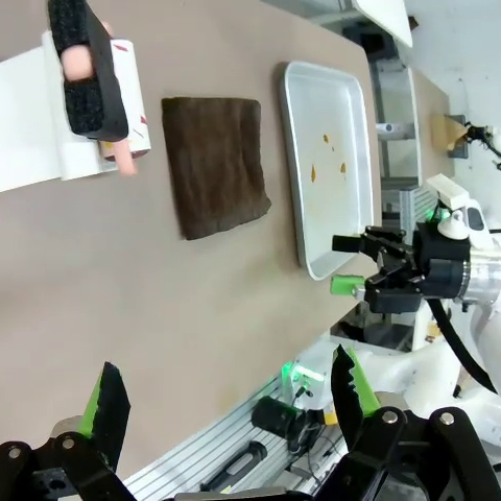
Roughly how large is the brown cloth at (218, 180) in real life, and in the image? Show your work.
Physical span ≈ 16.3 cm
Opposite edges: (209, 98), (224, 229)
Span in the image = sqrt((224 - 209)^2 + (229 - 98)^2) = 132 px
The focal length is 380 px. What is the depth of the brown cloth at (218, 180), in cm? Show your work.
Distance = focal length * physical span / span in the image = 380 * 16.3 / 132 = 46.9 cm
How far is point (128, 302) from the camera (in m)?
0.389
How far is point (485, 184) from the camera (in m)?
2.821
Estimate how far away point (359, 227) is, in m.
0.792
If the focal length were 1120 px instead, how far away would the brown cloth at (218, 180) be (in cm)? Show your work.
Distance = focal length * physical span / span in the image = 1120 * 16.3 / 132 = 138.3 cm
